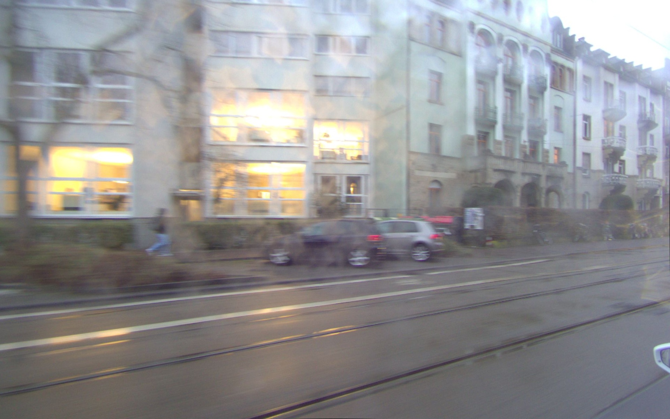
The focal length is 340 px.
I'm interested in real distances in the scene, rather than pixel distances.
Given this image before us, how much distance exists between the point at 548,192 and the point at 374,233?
1022 inches

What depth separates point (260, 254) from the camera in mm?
13225

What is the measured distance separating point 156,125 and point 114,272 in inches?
428

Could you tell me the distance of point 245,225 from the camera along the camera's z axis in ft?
49.6

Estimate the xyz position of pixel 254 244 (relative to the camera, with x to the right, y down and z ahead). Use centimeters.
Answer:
(-374, 141, 1549)

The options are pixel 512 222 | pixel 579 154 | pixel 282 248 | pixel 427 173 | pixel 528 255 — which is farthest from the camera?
pixel 579 154

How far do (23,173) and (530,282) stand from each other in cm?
1230

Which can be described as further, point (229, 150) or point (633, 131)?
point (633, 131)

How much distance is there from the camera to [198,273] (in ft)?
25.3

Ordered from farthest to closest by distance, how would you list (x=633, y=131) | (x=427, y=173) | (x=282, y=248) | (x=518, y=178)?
(x=633, y=131)
(x=518, y=178)
(x=427, y=173)
(x=282, y=248)

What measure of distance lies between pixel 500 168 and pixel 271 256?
18170 millimetres

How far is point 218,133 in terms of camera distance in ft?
67.3

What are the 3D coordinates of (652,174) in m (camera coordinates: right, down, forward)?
(34.06, -3.90, 37.20)

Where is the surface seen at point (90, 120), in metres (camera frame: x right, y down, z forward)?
(-10.15, -3.61, 14.12)

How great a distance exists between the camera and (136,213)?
1427 centimetres

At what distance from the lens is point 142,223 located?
14779 millimetres

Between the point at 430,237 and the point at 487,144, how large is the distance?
16.4 metres

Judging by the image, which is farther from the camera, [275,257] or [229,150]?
[229,150]

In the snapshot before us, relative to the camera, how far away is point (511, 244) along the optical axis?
16818 millimetres

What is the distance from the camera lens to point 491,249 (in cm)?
1475

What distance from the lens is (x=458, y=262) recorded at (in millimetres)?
11569

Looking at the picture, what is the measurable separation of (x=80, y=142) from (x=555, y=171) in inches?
1179

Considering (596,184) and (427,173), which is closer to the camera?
(427,173)
